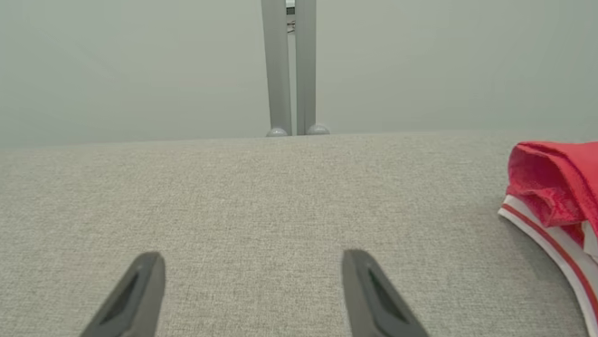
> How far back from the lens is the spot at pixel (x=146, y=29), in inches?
27.6 inches from the camera.
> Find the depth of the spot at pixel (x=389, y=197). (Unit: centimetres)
33.1 centimetres or so.
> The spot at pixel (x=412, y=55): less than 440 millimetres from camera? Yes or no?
no
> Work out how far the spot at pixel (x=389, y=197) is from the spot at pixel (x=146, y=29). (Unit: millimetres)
Roughly 534 millimetres in a straight line.
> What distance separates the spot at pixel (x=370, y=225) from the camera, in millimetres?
Around 300 millimetres.
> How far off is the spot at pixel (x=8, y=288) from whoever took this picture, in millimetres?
It's about 248 millimetres away.
